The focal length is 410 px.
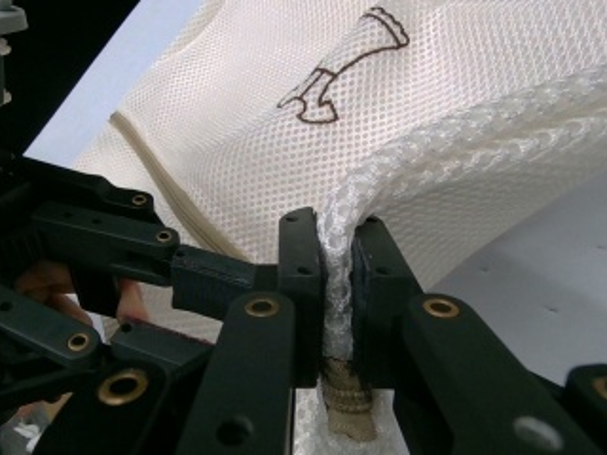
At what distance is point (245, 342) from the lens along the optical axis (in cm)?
6.3

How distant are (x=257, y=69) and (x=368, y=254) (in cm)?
24.5

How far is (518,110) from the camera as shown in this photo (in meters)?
0.098

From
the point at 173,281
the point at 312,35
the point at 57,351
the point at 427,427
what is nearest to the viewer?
the point at 427,427

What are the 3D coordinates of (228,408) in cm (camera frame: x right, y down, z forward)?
(-0.9, 2.2, 5.0)

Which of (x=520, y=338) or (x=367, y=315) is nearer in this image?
(x=367, y=315)

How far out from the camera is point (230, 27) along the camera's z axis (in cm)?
32.6

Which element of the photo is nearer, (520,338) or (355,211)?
(355,211)

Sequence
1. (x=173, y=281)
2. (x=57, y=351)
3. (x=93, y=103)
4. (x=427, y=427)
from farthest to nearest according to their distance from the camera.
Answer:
(x=93, y=103) → (x=173, y=281) → (x=57, y=351) → (x=427, y=427)

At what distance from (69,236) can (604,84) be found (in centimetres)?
16.4

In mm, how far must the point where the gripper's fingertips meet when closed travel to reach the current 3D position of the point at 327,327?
27

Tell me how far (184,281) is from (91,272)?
56mm

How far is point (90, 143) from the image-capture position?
362 millimetres

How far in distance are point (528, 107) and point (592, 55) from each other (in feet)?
0.344

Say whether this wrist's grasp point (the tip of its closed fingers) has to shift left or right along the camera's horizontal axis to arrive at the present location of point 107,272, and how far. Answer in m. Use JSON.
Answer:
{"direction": "left", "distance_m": 0.080}

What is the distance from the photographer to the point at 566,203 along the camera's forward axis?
15.1 cm

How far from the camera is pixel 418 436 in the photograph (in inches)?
2.56

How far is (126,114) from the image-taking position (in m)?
0.345

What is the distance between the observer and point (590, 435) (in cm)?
5.4

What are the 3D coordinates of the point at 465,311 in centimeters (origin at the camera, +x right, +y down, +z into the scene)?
(2.7, 1.4, 6.9)

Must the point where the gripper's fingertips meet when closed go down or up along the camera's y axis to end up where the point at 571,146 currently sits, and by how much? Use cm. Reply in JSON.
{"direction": "up", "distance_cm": 2.6}

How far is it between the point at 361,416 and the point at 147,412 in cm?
4.9

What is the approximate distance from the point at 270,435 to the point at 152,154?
0.289 metres

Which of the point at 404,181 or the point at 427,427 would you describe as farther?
the point at 404,181

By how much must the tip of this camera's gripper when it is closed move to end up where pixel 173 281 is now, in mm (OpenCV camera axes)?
(-47, 11, 18)

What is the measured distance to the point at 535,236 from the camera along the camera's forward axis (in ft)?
0.509

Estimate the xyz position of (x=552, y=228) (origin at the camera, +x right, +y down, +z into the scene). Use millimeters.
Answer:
(92, 0, 154)
